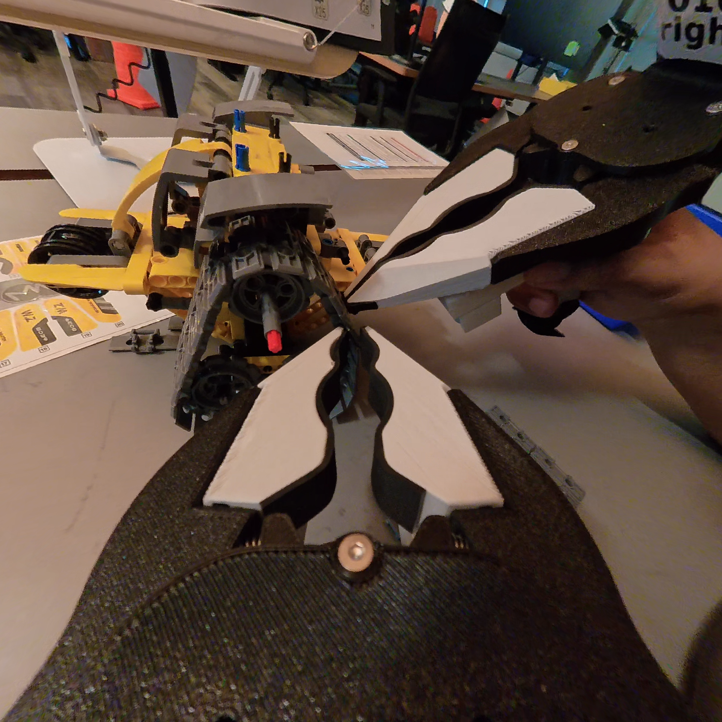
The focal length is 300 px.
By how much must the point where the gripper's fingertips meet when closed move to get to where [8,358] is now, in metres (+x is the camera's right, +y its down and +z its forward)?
(-0.202, 0.013, 0.021)

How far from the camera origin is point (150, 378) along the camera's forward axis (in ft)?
0.61

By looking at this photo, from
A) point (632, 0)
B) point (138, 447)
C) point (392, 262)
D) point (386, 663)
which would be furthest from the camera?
point (632, 0)

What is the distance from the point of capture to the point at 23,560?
12.4 cm

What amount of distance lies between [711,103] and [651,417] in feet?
0.85

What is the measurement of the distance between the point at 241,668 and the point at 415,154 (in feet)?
2.40

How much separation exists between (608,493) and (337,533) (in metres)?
0.19

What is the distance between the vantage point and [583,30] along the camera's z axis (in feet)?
13.04

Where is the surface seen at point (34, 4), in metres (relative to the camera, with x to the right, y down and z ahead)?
(-0.188, -0.205, 0.174)

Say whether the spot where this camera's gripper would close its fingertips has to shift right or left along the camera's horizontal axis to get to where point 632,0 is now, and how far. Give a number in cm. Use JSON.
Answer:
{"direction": "right", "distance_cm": 376.3}

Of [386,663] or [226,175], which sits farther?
[226,175]

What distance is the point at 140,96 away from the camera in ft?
6.98

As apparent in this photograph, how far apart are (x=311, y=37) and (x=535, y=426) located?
0.37 m

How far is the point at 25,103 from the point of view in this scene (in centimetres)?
185.8

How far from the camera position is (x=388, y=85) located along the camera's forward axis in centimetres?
171.3

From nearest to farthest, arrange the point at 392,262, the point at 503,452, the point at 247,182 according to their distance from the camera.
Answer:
1. the point at 503,452
2. the point at 247,182
3. the point at 392,262

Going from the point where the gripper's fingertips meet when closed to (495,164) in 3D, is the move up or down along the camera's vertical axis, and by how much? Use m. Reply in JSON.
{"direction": "up", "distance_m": 0.077}

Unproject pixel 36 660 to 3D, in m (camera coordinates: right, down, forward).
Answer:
(-0.117, 0.108, 0.109)

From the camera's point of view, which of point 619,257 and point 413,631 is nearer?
point 413,631

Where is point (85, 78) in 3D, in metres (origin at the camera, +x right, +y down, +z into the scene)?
(-2.117, -2.172, 2.332)

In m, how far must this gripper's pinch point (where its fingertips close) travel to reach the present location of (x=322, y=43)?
0.28

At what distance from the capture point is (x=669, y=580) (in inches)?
7.20

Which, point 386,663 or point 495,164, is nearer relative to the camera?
point 386,663

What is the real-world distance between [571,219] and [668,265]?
2.86 inches

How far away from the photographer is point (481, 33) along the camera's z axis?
1542mm

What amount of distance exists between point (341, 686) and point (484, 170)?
0.579ft

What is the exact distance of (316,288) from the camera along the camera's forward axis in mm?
119
